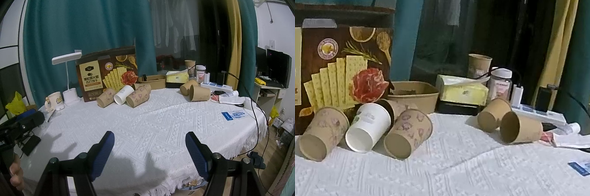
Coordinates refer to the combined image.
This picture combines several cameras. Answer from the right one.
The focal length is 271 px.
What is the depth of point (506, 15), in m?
1.228
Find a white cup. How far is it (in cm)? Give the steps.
Pixel: (368, 127)
Edges: (353, 120), (382, 136)
Apparent span = √((382 - 353)² + (136 - 120)²) = 33 px
True span ≈ 5.9 cm
Distance from the camera = focal length × true span / apparent span = 271 × 5.9 / 33 = 48.5 cm
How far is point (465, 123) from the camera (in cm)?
66.9
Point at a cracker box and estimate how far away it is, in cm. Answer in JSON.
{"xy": [310, 73], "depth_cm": 47.9}
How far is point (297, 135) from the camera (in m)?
0.510
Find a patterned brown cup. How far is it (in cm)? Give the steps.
Pixel: (323, 132)
Edges: (308, 124), (337, 144)
Apparent span = √((337 - 308)² + (144 - 124)²) = 35 px
True span ≈ 5.9 cm
Distance from the camera = focal length × true span / apparent span = 271 × 5.9 / 35 = 45.7 cm
